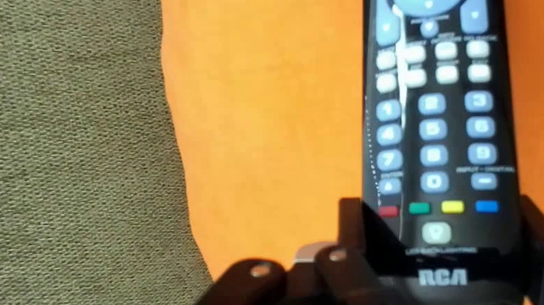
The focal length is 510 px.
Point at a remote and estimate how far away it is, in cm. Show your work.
Pixel: (440, 184)
Endpoints: (363, 127), (512, 119)
Span in the image = sqrt((512 - 363)**2 + (127 - 119)**2) = 149 px
True span ~ 4.5 cm
Depth = focal length * true span / span in the image = 510 * 4.5 / 149 = 15.4 cm
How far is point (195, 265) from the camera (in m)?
0.41
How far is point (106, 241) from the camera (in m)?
0.36
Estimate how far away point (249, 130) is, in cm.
29.7
